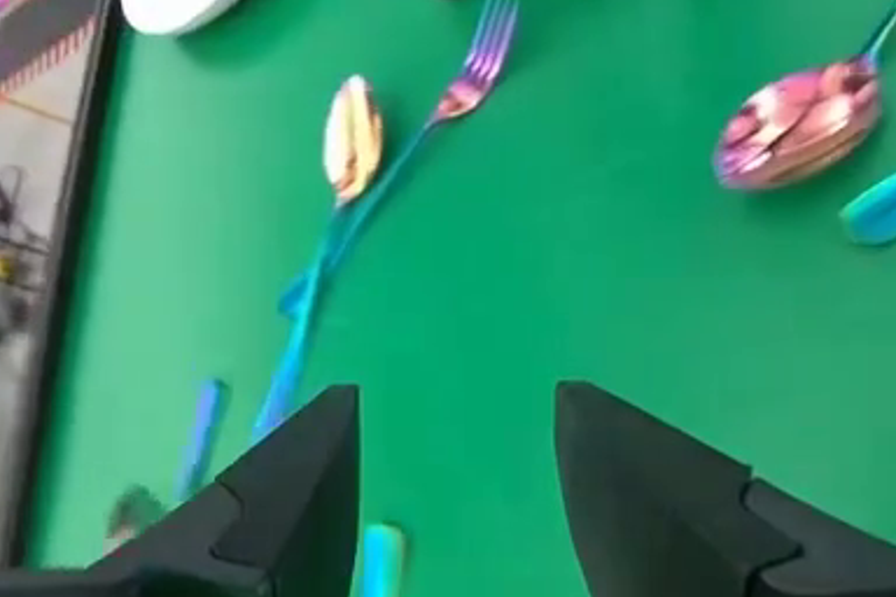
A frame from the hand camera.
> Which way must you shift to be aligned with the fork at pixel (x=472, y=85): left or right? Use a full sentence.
With the gripper as reference, the fork at pixel (x=472, y=85) sits to the right.
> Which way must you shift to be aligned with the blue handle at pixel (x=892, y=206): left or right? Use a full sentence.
With the gripper as reference, the blue handle at pixel (x=892, y=206) sits to the right.
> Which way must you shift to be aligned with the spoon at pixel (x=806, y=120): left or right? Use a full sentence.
With the gripper as reference, the spoon at pixel (x=806, y=120) sits to the right.
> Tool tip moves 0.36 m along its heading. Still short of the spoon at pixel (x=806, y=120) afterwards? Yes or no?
No
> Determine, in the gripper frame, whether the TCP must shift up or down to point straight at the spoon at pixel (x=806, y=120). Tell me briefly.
Move the gripper up.
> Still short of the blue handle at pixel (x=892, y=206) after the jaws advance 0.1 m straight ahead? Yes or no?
Yes
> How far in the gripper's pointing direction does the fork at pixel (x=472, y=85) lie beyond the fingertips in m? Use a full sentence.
The forward distance from the fingertips along the gripper's pointing direction to the fork at pixel (x=472, y=85) is 0.306 m.
